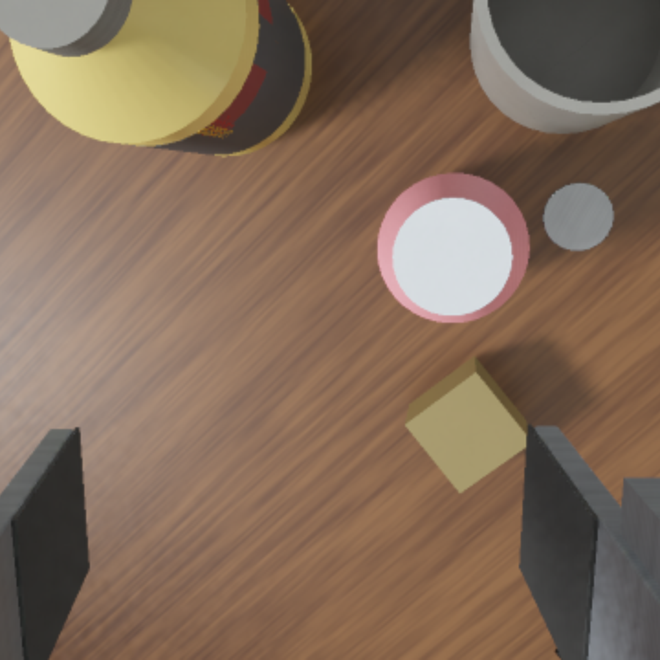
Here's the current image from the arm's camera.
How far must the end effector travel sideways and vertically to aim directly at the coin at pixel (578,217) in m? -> Right by 0.10 meters and up by 0.01 meters
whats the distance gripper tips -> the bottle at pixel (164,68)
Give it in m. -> Roughly 0.13 meters
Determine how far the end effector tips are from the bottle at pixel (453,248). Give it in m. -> Roughly 0.12 meters
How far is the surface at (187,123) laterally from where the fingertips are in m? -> Left by 0.03 meters
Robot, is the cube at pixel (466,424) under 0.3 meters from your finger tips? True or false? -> True
